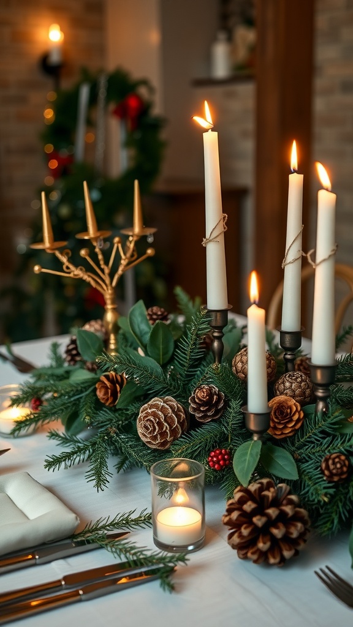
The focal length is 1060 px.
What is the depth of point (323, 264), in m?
1.05
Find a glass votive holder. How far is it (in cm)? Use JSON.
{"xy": [178, 504], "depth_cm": 108.6}
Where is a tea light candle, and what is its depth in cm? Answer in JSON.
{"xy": [179, 526], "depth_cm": 106.5}
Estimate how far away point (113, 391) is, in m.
1.26
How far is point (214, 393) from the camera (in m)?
1.18
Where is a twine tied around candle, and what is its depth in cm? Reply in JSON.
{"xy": [288, 248], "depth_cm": 117.8}
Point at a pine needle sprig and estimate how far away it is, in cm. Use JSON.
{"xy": [131, 547], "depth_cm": 105.5}
